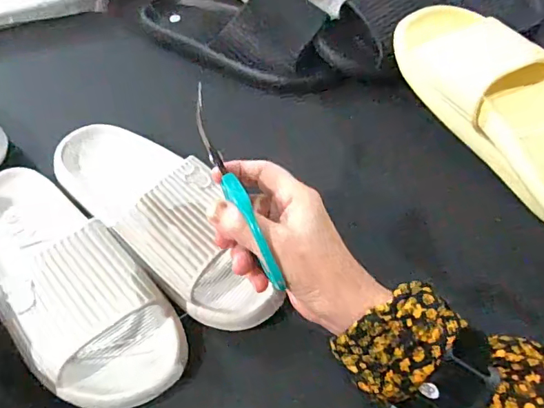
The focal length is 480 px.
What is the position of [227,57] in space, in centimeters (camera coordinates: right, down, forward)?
(-5.2, -17.0, 55.8)

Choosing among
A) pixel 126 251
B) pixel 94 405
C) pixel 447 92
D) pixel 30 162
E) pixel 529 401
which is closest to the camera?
pixel 529 401

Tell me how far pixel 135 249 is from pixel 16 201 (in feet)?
0.51

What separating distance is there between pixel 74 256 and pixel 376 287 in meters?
0.22

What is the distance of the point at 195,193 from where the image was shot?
392mm

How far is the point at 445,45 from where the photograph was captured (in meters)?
0.43

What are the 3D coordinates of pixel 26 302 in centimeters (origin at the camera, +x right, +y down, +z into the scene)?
(-17.7, 7.1, 33.9)

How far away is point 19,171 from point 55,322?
7.29 inches

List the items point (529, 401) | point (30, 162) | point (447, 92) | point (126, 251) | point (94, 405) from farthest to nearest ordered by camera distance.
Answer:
point (30, 162)
point (447, 92)
point (126, 251)
point (94, 405)
point (529, 401)

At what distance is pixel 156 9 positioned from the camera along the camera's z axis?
62.2cm

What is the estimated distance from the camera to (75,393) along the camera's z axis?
0.33 metres

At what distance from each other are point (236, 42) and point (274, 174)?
0.882 feet

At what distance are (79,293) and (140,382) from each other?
0.08 metres

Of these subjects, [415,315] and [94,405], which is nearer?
[415,315]

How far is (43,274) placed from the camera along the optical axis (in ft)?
1.13

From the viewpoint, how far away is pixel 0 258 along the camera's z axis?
1.283 ft

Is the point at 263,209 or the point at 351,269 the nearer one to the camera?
the point at 351,269

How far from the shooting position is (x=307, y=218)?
315 mm

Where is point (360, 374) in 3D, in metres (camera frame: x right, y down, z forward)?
(0.057, 0.110, 0.312)

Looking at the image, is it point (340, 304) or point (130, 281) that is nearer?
point (340, 304)

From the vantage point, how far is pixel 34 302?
13.38 inches

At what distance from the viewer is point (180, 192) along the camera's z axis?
0.39 meters

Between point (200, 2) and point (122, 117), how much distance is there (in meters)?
0.19
